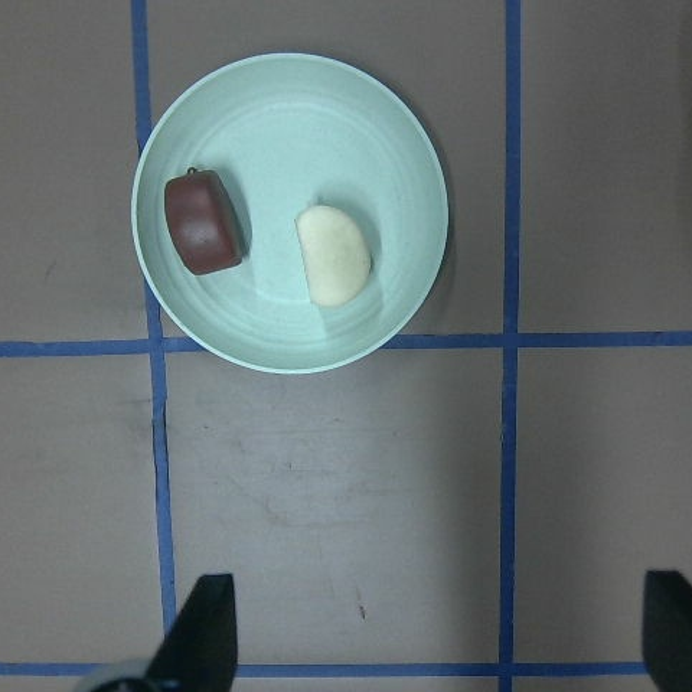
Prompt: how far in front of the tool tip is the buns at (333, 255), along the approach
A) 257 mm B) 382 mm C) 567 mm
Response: A

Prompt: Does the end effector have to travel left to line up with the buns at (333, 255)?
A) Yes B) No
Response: A

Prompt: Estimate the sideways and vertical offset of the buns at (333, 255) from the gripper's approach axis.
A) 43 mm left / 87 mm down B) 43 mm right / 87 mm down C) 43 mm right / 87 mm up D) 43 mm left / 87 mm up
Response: D

